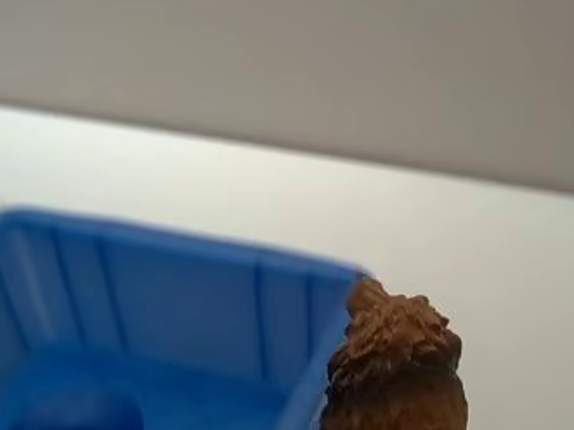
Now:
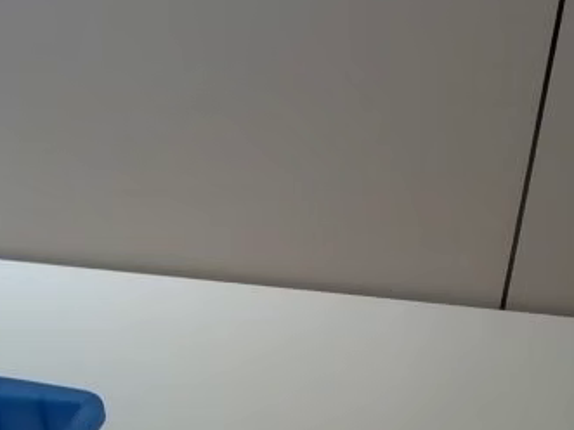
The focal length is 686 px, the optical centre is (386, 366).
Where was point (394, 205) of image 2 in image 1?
out of view
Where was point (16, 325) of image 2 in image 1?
[234, 203]
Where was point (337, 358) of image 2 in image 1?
[567, 261]
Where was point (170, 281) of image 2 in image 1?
[381, 169]
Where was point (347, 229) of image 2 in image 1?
out of view
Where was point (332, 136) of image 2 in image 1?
out of view
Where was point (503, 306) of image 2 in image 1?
out of view
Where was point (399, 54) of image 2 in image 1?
out of view
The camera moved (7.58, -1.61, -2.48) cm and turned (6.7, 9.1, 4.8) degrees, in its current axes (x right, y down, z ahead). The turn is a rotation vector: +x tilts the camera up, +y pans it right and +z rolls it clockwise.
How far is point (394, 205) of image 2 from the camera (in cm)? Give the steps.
Same point in image 1: out of view, so can't triangulate
Estimated depth ≈ 52.6 cm
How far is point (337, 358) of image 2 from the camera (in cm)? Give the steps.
Same point in image 1: (567, 261)
Lens distortion: small
With the camera's turn undone = (567, 261) rotated by (-6.7, -9.1, -4.8) degrees = (447, 334)
Parallax in x = 447 - 337 = 110 px
Pixels from centre = 447 - 386 = 61 px
Depth = (focal length × move right - pixels from centre × move ahead) / parallax = (686 × 7.58 - 61 × (-2.48)) / 110 = (5199.88 - (-151.28)) / 110 = 5351.16 / 110 = 48.6 cm
